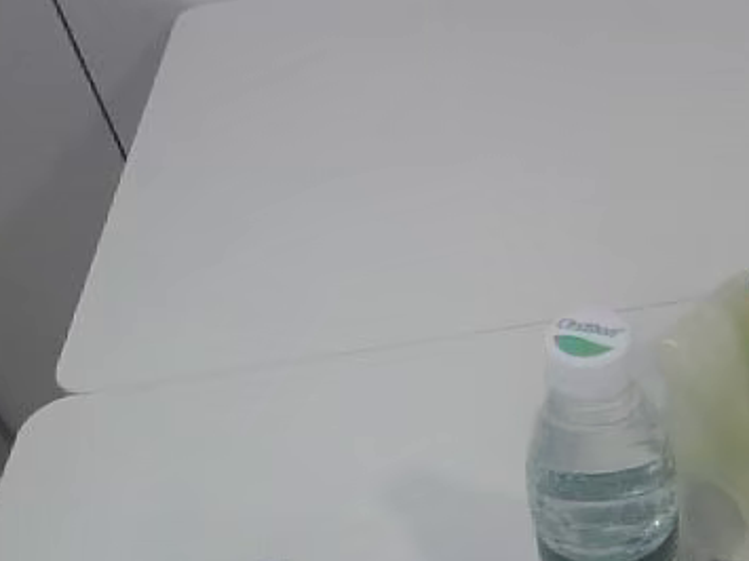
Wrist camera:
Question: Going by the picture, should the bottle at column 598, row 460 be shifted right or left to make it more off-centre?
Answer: right

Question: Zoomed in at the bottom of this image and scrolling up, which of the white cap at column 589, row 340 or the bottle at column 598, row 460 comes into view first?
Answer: the bottle

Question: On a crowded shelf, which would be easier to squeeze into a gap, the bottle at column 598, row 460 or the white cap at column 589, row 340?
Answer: the white cap

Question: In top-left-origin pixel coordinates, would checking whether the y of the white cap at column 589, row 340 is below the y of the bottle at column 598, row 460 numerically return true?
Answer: yes

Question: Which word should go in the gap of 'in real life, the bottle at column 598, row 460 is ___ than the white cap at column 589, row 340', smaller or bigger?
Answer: bigger

